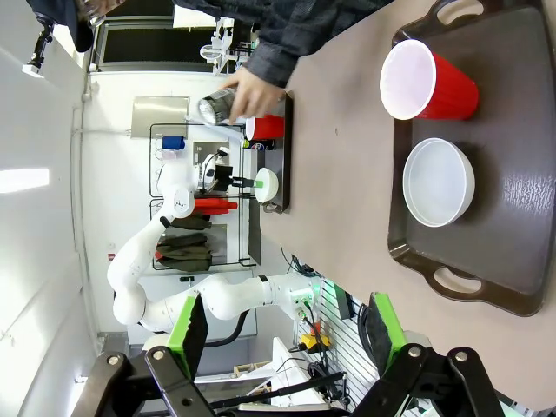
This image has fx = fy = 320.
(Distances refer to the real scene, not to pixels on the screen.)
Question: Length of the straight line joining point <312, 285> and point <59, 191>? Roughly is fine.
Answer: 3456 millimeters

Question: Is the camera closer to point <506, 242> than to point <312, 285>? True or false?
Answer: true

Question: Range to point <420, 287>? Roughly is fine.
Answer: 463 millimeters

